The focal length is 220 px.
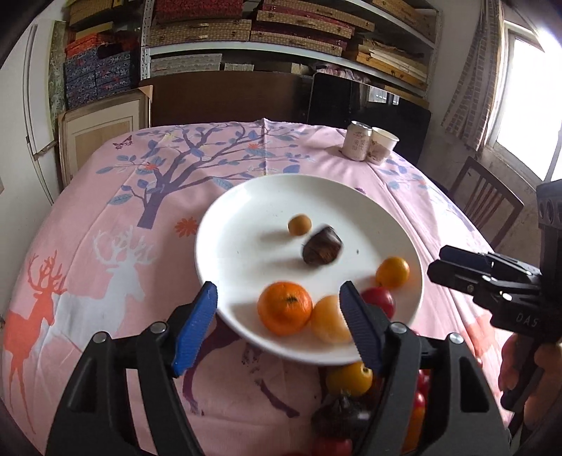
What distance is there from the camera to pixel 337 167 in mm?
443

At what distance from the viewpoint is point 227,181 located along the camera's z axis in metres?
0.34

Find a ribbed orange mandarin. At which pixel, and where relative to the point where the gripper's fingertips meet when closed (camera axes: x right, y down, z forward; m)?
[285,308], offset (0.005, 0.023, 0.024)

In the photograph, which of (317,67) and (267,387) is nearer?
(267,387)

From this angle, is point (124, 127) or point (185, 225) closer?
point (185, 225)

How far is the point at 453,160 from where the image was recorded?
1099 millimetres

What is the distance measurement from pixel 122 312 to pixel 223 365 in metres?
0.11

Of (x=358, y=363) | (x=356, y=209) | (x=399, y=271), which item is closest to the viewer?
(x=358, y=363)

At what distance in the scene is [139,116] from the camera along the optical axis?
836 millimetres

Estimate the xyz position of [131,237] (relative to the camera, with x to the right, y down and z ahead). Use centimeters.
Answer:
(-18.5, 0.9, 22.7)

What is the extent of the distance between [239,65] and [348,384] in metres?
1.32

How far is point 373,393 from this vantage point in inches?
4.82

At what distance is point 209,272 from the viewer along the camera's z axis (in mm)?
187

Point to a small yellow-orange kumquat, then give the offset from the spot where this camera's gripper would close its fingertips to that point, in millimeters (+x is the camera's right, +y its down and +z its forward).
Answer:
[392,273], offset (122, 10, 73)

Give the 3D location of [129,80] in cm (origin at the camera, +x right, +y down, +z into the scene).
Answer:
(-83.9, -85.4, 77.5)

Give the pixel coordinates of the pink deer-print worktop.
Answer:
(88,218)

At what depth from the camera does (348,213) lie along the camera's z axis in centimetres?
30.3

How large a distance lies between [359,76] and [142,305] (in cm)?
160.2

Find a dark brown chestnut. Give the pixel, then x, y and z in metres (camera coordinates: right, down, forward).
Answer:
(321, 250), at (0.045, 0.019, 0.216)

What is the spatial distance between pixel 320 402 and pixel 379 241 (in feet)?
0.70

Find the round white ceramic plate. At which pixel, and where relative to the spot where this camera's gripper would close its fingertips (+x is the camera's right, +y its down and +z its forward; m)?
(246, 210), offset (-0.039, -0.060, 0.139)

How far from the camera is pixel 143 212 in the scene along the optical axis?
26.4 centimetres
